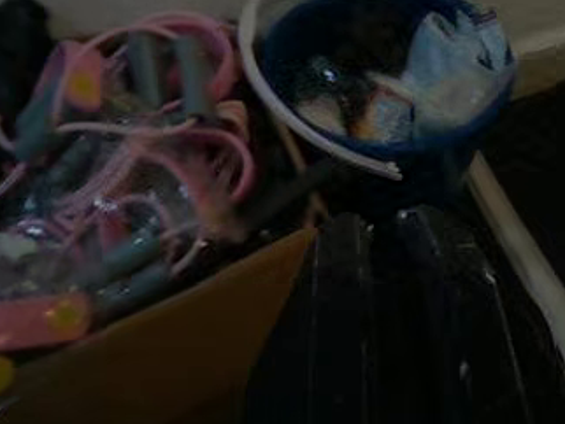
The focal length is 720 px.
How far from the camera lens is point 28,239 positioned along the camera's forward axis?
68.6 cm

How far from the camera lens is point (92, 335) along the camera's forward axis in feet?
2.074

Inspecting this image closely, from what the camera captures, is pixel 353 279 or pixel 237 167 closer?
pixel 353 279

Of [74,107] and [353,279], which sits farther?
[74,107]

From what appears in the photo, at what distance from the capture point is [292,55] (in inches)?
33.82

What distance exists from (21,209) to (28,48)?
0.639 feet

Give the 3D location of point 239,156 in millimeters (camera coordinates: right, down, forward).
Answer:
(-42, -56, 725)

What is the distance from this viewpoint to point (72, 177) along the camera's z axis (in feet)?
2.300

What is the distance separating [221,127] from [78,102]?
14.2 centimetres

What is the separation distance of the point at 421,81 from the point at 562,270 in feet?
1.014

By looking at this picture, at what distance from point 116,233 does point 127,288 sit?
53 mm

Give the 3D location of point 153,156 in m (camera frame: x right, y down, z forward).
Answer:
(-0.120, -0.053, 0.685)

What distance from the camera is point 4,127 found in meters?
0.721

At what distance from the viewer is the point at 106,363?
647mm

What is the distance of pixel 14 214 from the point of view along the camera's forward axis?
2.337ft

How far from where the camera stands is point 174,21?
794mm

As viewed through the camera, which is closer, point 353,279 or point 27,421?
point 353,279

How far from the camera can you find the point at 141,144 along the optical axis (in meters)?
0.687

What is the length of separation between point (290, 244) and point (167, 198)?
12.2 centimetres

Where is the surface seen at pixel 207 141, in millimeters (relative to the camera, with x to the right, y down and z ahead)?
(-74, -72, 727)

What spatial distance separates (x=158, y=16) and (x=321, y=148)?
0.868 ft
